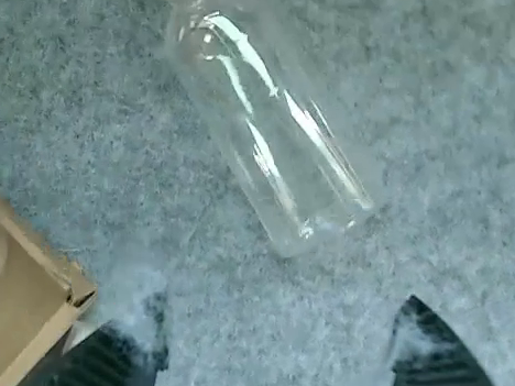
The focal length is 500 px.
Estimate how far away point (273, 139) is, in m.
0.198
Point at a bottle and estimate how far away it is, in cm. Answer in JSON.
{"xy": [236, 58], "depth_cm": 19.9}
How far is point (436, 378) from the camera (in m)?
0.092
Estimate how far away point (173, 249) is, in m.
0.197
